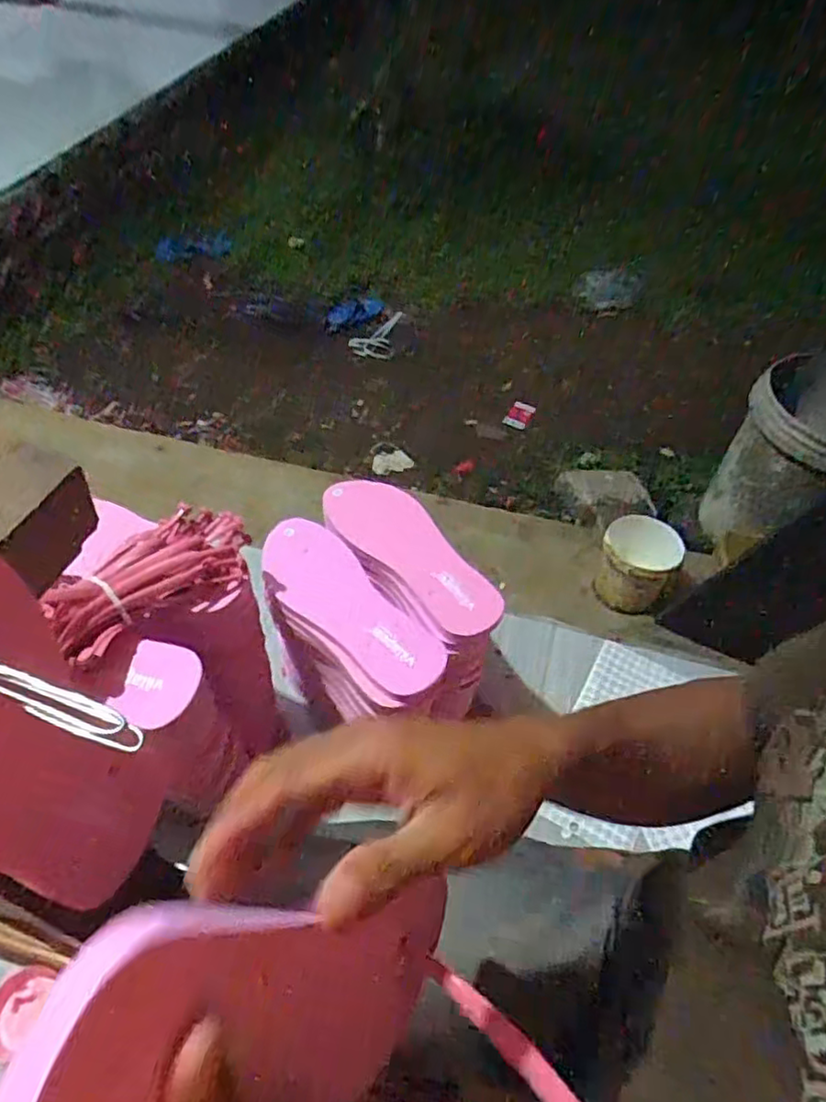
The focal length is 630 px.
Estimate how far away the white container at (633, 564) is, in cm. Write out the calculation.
Edges: (639, 514), (639, 614)
True span ≈ 16.9 cm
Span in pixels = 614 - 514 = 100 px
Distance from the camera = focal length · true span / span in pixels = 630 · 16.9 / 100 = 106.5 cm
